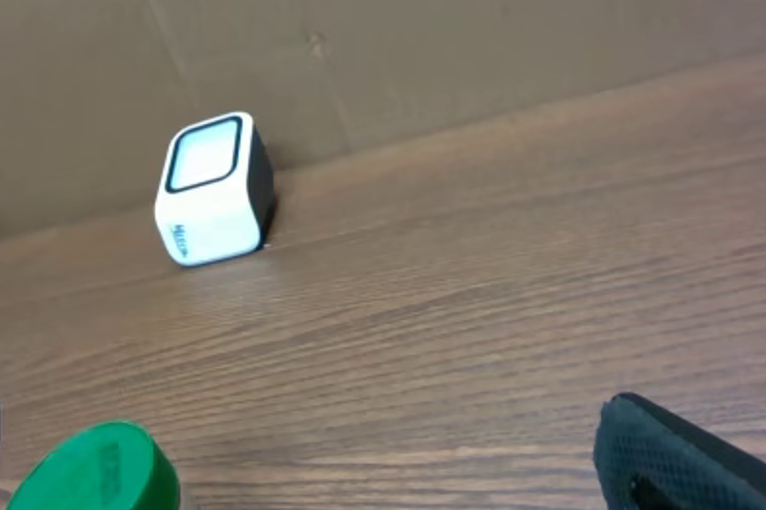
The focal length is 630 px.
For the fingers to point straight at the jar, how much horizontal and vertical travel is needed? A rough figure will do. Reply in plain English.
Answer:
Just 3 in to the left and 5 in down.
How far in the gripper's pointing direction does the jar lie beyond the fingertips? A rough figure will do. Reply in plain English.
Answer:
About 4 in along the axis.
